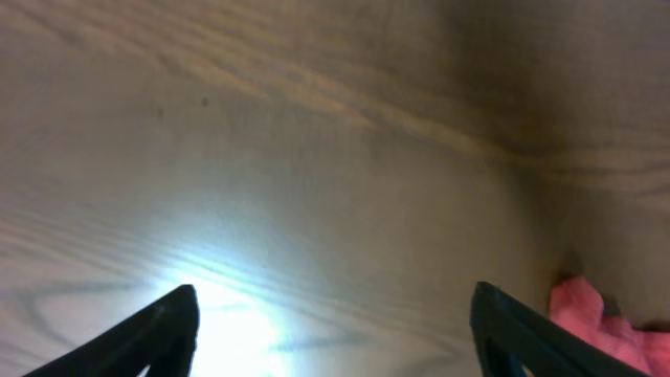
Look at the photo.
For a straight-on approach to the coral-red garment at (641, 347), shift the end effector eleven inches right and seven inches down.
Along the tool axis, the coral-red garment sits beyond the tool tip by six inches.
